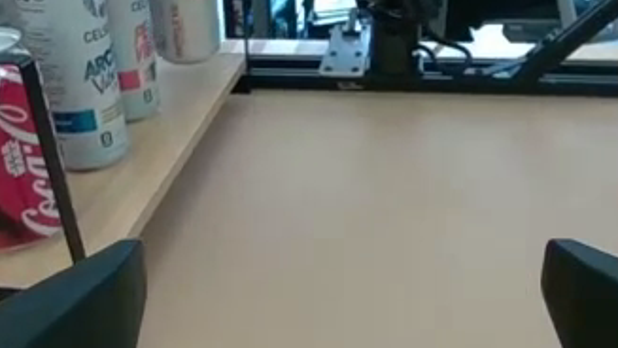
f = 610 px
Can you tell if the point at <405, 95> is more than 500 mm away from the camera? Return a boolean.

True

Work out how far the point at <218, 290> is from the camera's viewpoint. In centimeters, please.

Close to 40.9 cm.

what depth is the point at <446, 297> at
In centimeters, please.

Its depth is about 39.9 cm.

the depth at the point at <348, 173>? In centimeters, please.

Its depth is about 54.1 cm.

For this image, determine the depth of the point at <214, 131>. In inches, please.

24.4 in from the camera.

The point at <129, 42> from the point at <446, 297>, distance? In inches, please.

approx 12.0 in

